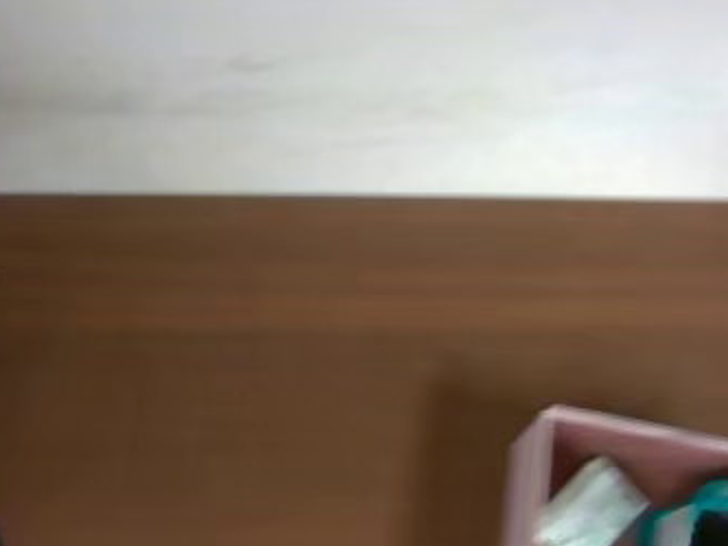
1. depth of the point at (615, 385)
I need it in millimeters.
about 635 millimetres
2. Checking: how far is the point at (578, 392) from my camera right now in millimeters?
about 629 millimetres
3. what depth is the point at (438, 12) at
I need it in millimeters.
about 534 millimetres
